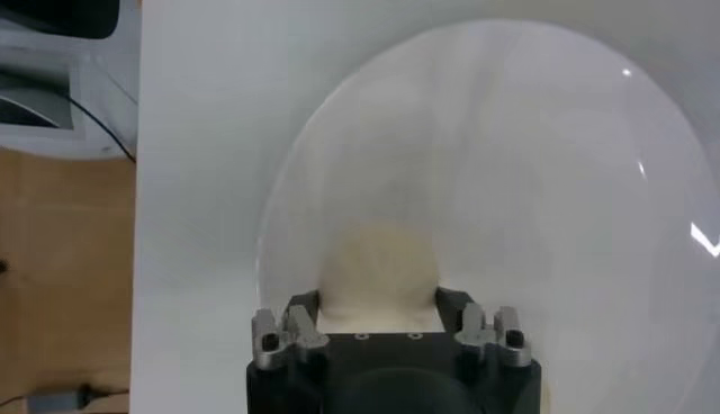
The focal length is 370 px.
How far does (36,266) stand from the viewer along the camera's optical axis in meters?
0.917

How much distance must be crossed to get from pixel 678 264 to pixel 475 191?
162 millimetres

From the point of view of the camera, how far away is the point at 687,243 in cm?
26.2

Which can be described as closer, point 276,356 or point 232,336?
point 276,356

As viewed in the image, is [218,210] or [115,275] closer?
[218,210]

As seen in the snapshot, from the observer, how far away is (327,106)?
21.6 cm

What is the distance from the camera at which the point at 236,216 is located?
0.236 metres

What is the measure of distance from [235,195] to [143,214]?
0.057 m

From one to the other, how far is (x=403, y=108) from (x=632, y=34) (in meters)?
0.180

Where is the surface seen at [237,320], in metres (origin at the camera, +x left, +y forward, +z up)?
(0.081, 0.240, -0.069)

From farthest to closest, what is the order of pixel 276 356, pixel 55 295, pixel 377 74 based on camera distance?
pixel 55 295 → pixel 377 74 → pixel 276 356

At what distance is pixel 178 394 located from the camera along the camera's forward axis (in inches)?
9.38

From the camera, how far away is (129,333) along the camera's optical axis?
955mm

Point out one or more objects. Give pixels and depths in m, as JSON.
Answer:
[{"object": "steamed bun", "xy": [379, 269], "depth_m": 0.235}]

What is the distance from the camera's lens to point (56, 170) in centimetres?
90.6

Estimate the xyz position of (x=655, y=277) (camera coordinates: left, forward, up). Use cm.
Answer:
(-21.2, 26.5, -4.6)

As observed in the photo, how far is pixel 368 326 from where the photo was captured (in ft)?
0.760

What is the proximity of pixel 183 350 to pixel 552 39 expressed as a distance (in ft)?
0.999
